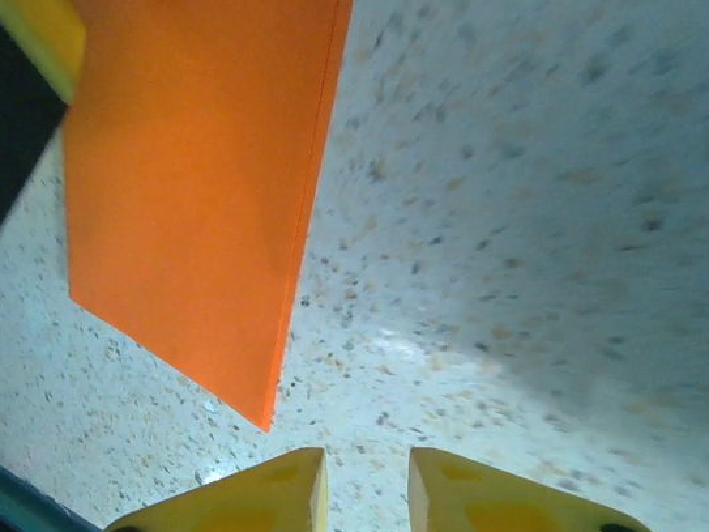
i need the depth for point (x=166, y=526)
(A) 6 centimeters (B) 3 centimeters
A
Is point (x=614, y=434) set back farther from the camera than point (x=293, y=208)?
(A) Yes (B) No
B
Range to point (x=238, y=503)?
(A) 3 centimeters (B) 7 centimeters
B
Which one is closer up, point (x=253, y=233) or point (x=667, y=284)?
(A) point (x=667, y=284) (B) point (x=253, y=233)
A
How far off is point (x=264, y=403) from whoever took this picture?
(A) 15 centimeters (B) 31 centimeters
A
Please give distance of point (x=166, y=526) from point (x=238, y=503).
1 centimeter
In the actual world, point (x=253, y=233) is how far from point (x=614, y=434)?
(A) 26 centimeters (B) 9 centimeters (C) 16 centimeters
B
